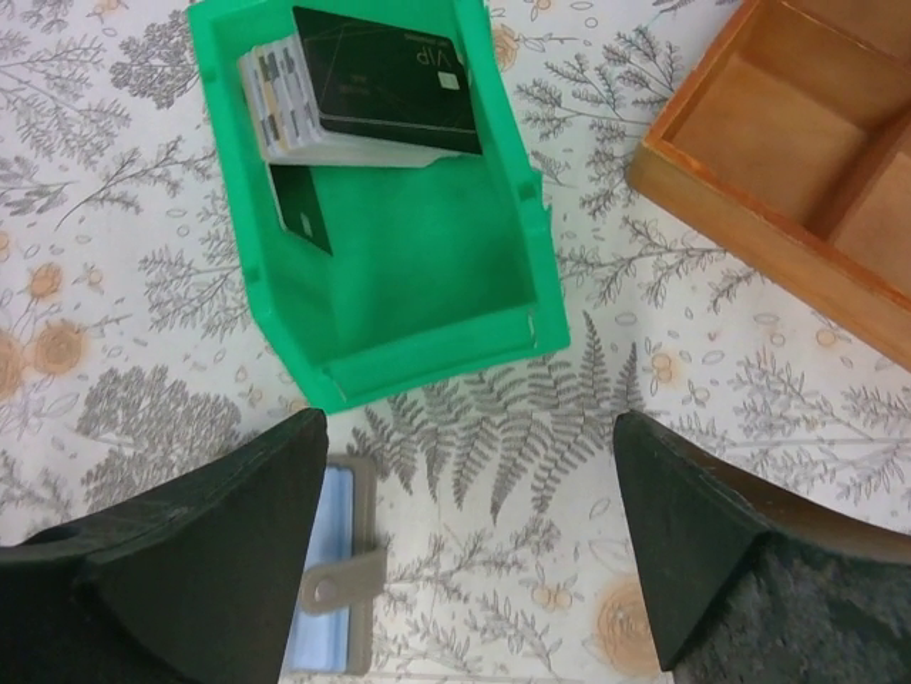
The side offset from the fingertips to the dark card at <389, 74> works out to 1.5 in left.
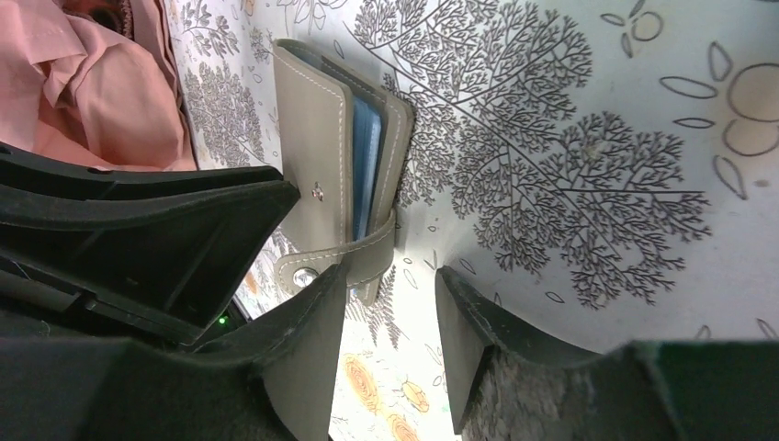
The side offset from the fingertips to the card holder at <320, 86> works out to 1.0 in left.
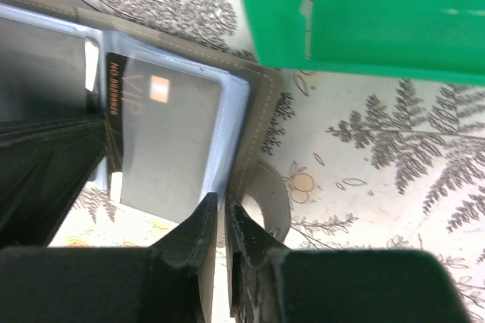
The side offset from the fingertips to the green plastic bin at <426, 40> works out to 1.9 in right.
